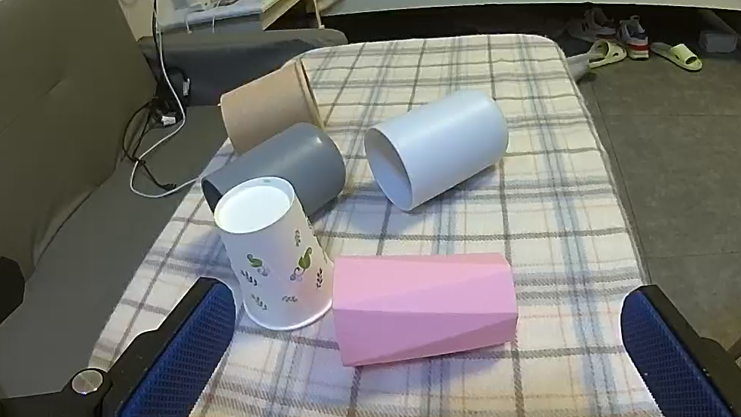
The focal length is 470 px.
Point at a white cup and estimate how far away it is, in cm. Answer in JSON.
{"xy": [434, 145], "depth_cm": 34.3}
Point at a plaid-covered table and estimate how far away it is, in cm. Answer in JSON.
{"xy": [506, 397], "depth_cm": 22.7}
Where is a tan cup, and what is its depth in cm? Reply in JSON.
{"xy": [264, 107], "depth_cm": 41.1}
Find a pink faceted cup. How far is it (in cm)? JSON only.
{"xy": [423, 307], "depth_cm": 22.7}
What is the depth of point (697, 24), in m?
1.793
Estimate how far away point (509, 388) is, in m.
0.231
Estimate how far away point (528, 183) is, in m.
0.379
